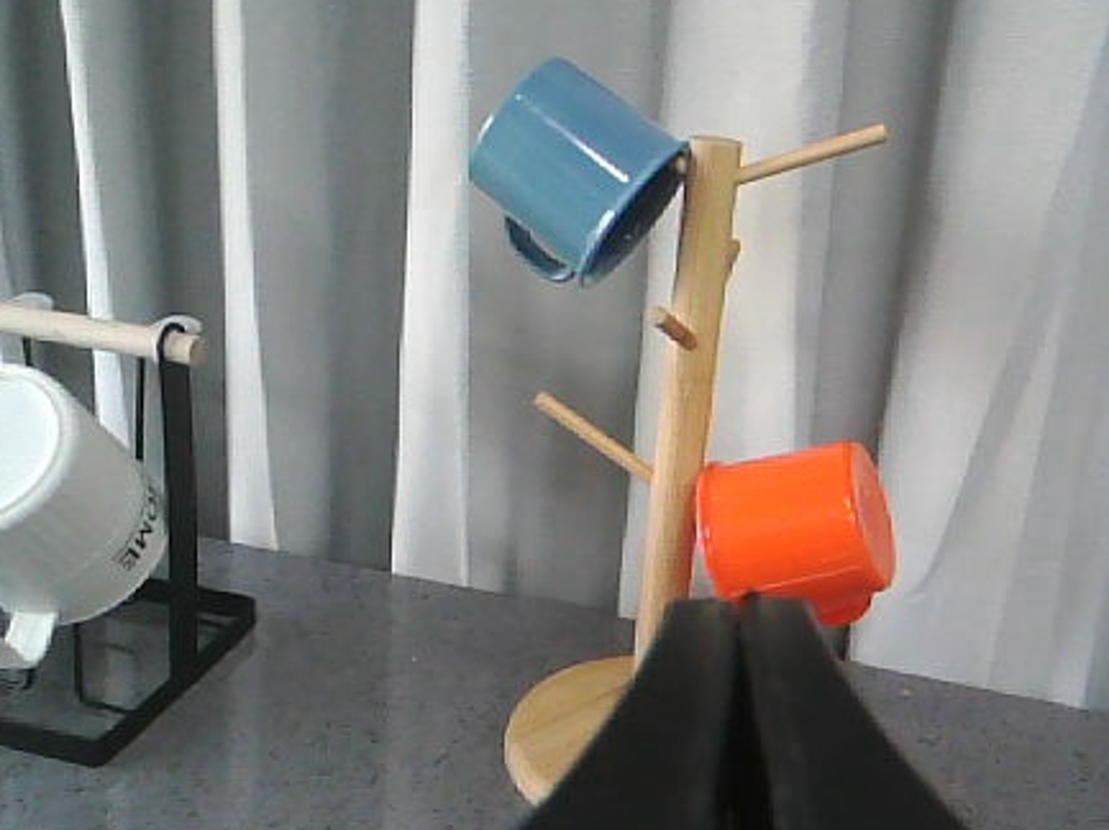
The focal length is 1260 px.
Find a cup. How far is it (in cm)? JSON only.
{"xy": [42, 516], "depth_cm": 48.8}
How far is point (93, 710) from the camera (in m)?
0.572
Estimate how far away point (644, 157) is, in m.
0.498
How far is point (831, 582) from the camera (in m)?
0.526
